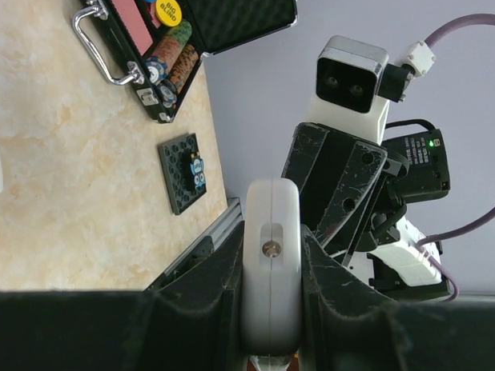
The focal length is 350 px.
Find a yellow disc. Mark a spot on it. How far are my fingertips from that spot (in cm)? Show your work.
Where the fingertips would meet: pixel (271, 232), depth: about 14.9 cm
Yellow disc: pixel (165, 11), depth: about 58.2 cm
Forward = object depth - fingertip depth = 58.2 - 14.9 = 43.3 cm
Right of the fingertips: about -18.0 cm
Down from the fingertips: about -31.7 cm
Total distance = sqrt(forward^2 + right^2 + down^2) = sqrt(43.3^2 + (-18.0)^2 + (-31.7)^2) = 56.6 cm
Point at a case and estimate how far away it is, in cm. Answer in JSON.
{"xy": [231, 19], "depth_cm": 67.8}
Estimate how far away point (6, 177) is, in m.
0.337
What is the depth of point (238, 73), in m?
0.838
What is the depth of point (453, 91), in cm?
75.0
